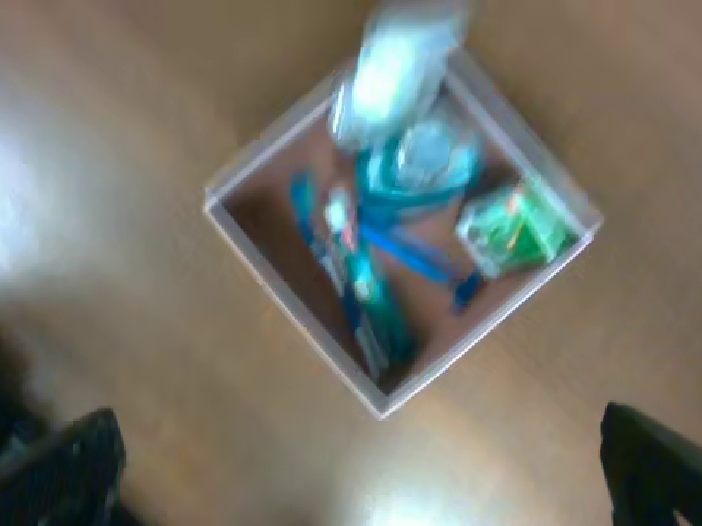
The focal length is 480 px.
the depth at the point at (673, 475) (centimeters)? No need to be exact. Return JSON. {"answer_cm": 7}
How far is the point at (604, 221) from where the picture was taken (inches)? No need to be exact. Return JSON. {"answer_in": 16}
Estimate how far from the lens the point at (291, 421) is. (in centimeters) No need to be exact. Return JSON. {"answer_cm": 42}
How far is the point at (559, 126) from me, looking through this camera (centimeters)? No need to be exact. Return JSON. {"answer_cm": 42}
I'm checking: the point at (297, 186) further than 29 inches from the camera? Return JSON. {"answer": false}
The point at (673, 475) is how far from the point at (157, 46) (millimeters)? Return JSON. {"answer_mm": 475}
